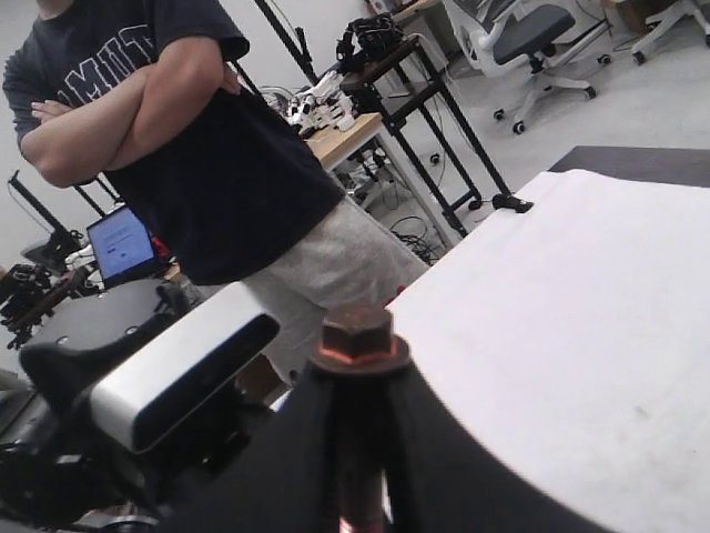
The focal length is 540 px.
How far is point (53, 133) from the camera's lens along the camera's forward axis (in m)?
0.855

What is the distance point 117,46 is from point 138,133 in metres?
0.156

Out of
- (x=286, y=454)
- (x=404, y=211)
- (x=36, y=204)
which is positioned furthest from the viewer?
(x=404, y=211)

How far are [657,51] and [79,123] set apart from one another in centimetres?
287.9

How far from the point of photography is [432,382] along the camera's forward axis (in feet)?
1.894

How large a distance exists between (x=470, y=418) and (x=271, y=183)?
2.177ft

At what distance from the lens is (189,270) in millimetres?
1107

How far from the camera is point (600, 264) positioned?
22.34 inches

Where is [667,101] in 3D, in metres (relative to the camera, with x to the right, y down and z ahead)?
(1.327, -0.607, 2.358)

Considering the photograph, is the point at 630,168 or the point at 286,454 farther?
the point at 630,168

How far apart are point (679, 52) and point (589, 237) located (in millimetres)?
2576

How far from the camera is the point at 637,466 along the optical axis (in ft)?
1.260

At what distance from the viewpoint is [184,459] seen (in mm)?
231

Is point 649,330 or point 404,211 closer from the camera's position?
point 649,330

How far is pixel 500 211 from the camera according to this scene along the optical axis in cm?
77.6

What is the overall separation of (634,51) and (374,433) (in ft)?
10.927

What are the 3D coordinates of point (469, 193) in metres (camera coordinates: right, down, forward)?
(0.519, -0.229, 2.533)

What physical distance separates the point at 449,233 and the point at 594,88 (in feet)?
4.717

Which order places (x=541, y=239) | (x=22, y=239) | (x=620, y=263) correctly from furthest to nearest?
(x=22, y=239) → (x=541, y=239) → (x=620, y=263)

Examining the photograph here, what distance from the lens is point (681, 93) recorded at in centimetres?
233.3

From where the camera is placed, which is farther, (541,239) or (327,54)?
(327,54)

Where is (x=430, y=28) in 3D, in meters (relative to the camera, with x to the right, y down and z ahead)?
(0.568, -1.676, 4.277)

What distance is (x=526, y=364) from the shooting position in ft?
1.703
